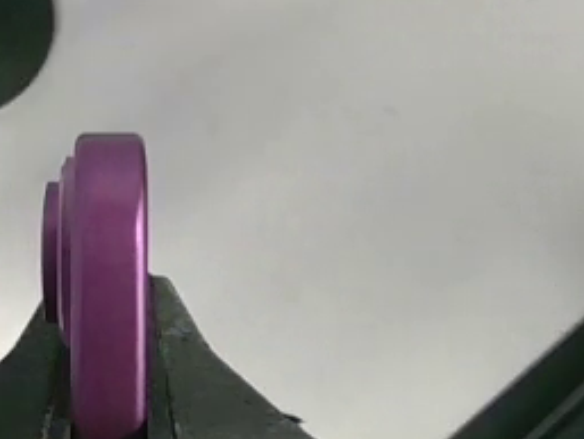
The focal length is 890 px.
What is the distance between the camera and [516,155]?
1.904ft

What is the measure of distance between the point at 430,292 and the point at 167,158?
0.17 meters

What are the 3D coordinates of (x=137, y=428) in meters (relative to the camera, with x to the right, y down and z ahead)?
(-0.016, 0.022, 0.091)

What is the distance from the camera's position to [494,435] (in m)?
0.53

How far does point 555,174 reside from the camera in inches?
23.34

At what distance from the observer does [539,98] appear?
0.60 metres

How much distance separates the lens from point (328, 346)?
481 mm

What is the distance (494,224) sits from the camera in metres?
0.56

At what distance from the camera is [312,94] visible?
1.676 ft

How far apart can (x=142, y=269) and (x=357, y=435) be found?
1.327ft

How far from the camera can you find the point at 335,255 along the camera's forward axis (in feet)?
1.62

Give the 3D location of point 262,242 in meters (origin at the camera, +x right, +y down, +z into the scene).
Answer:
(-0.017, 0.012, 0.474)

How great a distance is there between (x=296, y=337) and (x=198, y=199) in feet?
0.29

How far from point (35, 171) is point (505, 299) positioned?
0.29 metres

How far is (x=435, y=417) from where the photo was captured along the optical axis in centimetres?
50.8

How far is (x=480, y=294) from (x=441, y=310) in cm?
3.1

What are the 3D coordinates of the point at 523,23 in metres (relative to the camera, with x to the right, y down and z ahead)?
(0.147, -0.127, 0.608)
